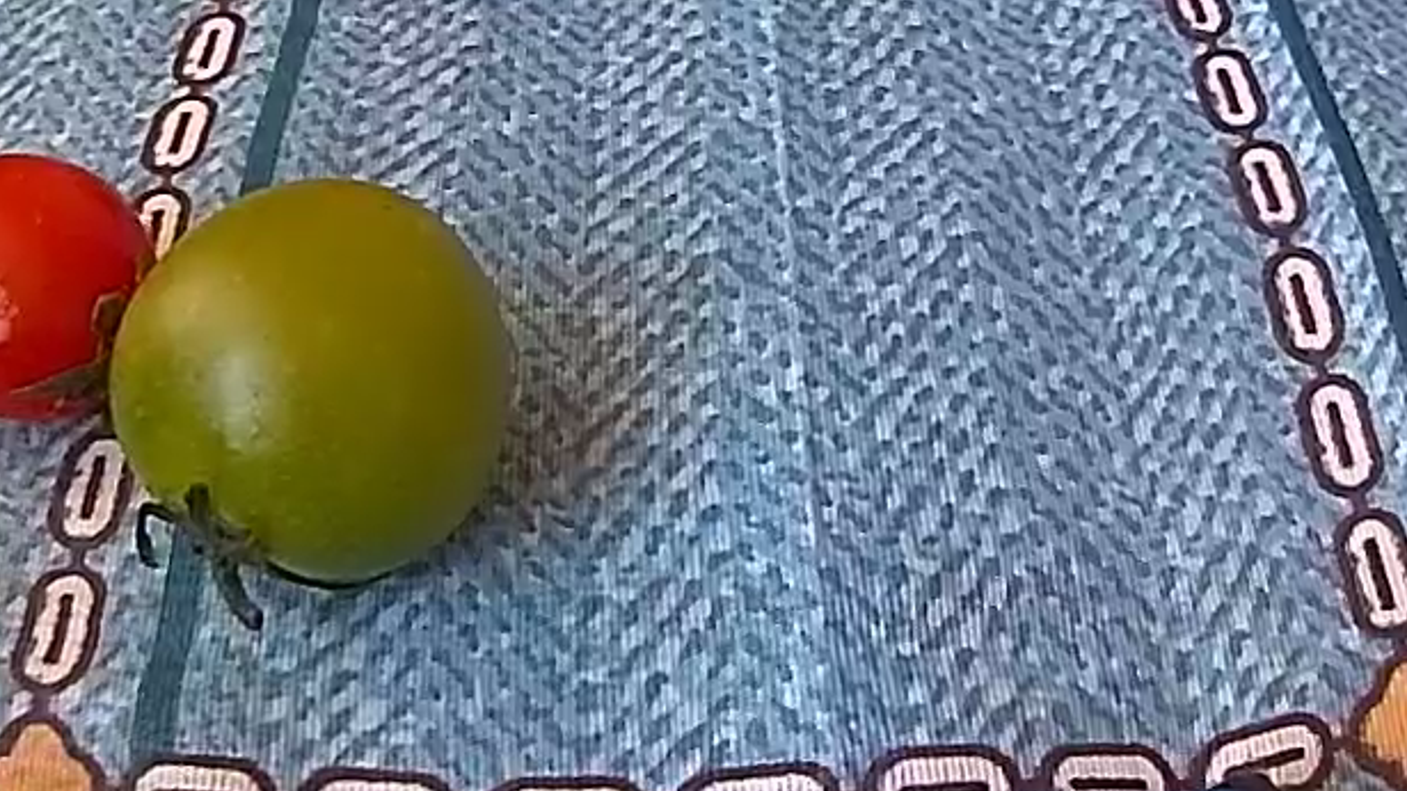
**If something struck the green tomato at pixel 312,371 on its right as seen in the photo, would the green tomato at pixel 312,371 move toward the middle or the edge of the frame?
[A] the middle
[B] the edge**
[B]

**Were the photo reflected across its vertical midline, where would the green tomato at pixel 312,371 end up, right or left?
[A] left
[B] right**
[B]

